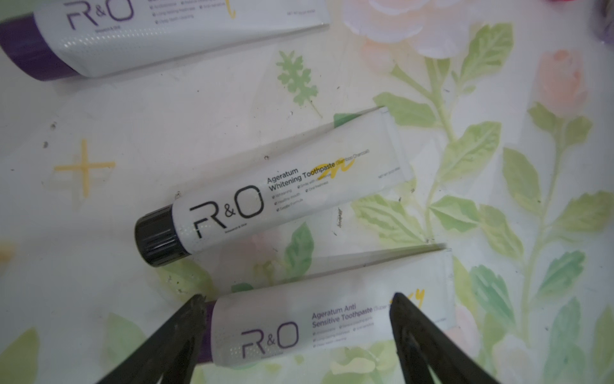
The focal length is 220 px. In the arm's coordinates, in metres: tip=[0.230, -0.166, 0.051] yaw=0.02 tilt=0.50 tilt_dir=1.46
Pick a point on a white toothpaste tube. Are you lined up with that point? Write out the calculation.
White toothpaste tube: pixel (352, 162)
Where the gripper would land: (299, 277)
Error right in the picture ~ 0.031 m
Error up in the picture ~ 0.064 m
Picture right, in the arm's axes = (cos(yaw), sin(yaw)) = (cos(0.02), sin(0.02)) = (1.000, 0.020)
Picture up, in the arm's axes = (-sin(yaw), cos(yaw)) = (-0.020, 1.000)
Move = error right * picture right + error up * picture up = 0.031 * (1.000, 0.020) + 0.064 * (-0.020, 1.000) = (0.030, 0.065) m
Goal = tip + move = (0.230, -0.166) + (0.030, 0.065) = (0.260, -0.101) m
Distance to move = sqrt(0.030**2 + 0.065**2) = 0.072 m
Lined up (within 0.02 m)? 0.072 >= 0.02, so no
